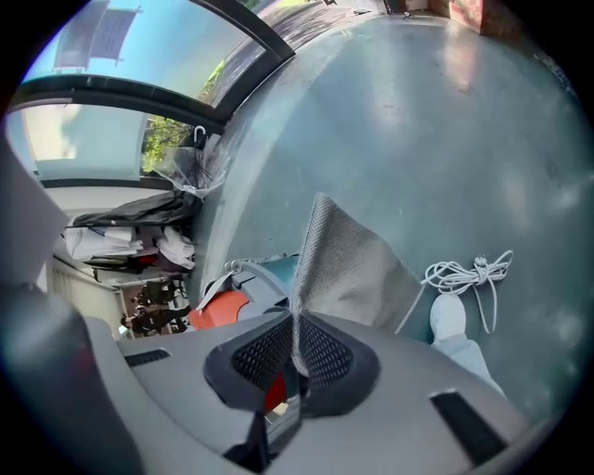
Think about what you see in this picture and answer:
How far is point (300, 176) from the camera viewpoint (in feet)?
1.72

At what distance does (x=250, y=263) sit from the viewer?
0.26m

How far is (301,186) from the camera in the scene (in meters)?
0.53

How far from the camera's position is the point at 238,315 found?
0.581 ft

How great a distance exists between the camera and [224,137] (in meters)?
0.89

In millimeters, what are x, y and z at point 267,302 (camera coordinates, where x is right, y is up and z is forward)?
(-45, -89, 197)

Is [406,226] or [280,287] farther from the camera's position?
[406,226]

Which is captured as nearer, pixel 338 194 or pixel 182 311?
pixel 338 194

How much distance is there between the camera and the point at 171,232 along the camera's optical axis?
47.10 inches

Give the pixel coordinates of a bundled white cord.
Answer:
[469,274]

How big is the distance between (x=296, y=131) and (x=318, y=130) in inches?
4.58

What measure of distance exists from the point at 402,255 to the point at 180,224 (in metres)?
1.82

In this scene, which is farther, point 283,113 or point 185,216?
point 185,216

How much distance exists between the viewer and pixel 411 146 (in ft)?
0.97

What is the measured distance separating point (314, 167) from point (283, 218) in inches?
9.47

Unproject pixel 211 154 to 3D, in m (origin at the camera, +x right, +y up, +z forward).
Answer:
(-0.777, 0.797, 1.007)

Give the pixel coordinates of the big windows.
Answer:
(101,55)

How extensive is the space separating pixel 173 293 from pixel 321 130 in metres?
3.76

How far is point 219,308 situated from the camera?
0.600 feet
